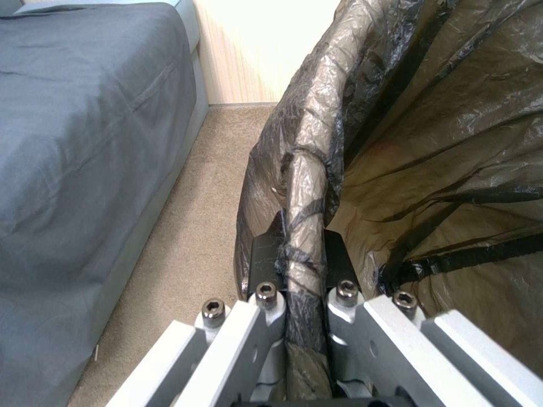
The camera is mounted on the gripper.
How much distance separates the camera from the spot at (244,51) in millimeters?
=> 870 mm.
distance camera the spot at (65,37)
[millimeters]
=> 610 mm.
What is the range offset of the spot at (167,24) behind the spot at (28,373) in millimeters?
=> 325 mm.
